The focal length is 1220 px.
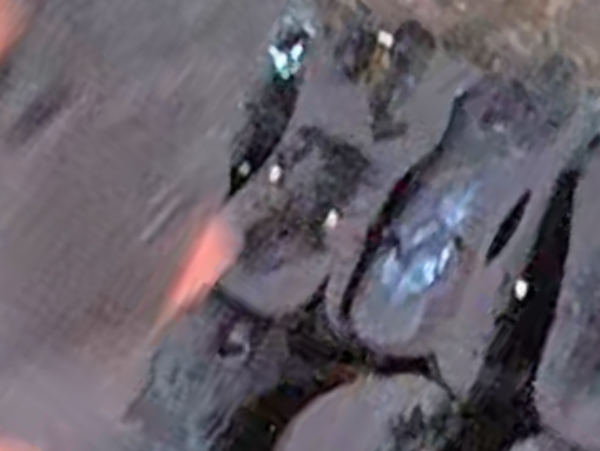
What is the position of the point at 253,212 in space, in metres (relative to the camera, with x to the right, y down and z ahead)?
(-0.027, -0.007, 0.714)

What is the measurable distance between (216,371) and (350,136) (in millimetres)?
170

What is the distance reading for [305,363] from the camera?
69.3 centimetres

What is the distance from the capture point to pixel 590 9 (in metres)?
0.953

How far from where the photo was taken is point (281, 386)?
27.04 inches

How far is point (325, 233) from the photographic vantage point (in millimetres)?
720

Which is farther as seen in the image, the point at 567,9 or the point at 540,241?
the point at 567,9

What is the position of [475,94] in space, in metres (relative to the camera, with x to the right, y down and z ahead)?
(0.111, -0.083, 0.771)

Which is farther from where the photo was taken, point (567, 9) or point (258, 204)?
point (567, 9)

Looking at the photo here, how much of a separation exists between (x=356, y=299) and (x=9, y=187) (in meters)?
0.446

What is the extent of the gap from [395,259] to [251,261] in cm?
8.4

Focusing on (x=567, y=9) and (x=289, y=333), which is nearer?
(x=289, y=333)

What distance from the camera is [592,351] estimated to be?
0.658 m

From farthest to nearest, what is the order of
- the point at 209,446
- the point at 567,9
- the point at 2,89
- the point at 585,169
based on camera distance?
the point at 567,9, the point at 585,169, the point at 209,446, the point at 2,89

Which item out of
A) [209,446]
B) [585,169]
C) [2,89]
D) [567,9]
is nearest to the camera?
[2,89]

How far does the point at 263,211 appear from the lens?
71.7 centimetres

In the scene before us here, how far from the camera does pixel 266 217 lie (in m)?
0.716

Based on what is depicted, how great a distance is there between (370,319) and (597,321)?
12.7cm

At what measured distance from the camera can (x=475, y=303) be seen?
699 mm

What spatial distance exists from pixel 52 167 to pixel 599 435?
43.8cm

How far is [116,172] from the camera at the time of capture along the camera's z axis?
29.0cm

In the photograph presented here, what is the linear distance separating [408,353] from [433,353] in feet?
0.048

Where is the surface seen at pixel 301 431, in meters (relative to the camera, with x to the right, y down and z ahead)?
(0.001, 0.108, 0.637)
